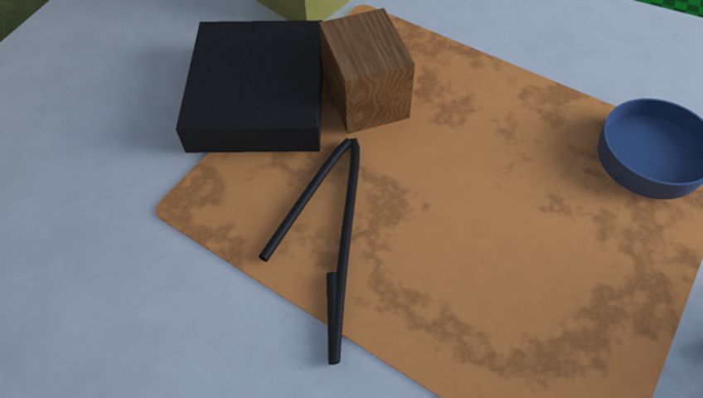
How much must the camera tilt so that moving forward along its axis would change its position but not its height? Around 56°
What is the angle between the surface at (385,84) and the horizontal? Around 90°
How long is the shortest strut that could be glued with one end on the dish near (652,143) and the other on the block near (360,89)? Around 13.6 centimetres
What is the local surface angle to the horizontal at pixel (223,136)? Around 90°
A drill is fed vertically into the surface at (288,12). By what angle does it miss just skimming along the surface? Around 0°
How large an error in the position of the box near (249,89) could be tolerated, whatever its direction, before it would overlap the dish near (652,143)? Around 19.9 centimetres
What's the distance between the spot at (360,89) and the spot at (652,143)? Around 21.4 centimetres
